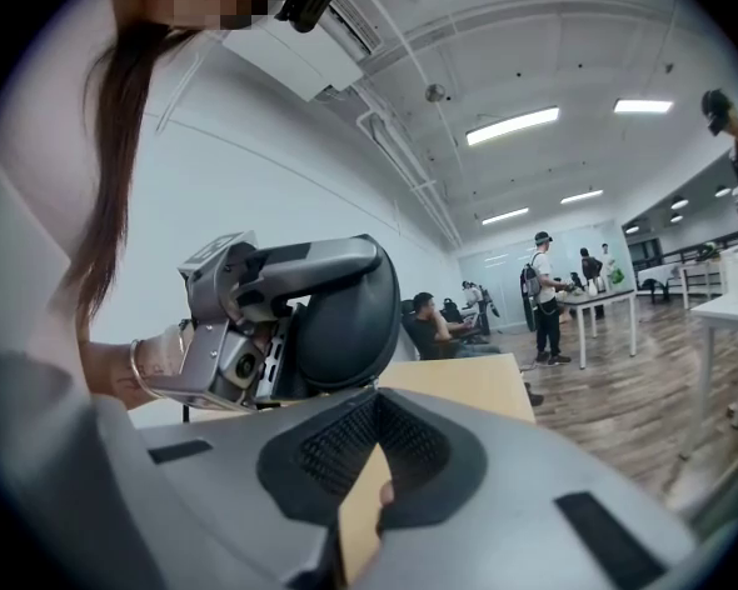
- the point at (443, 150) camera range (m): 2.8
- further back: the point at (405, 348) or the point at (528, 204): point at (528, 204)
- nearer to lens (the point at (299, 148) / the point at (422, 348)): point at (299, 148)
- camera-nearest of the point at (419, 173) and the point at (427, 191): point at (419, 173)
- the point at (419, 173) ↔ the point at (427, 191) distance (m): 0.7
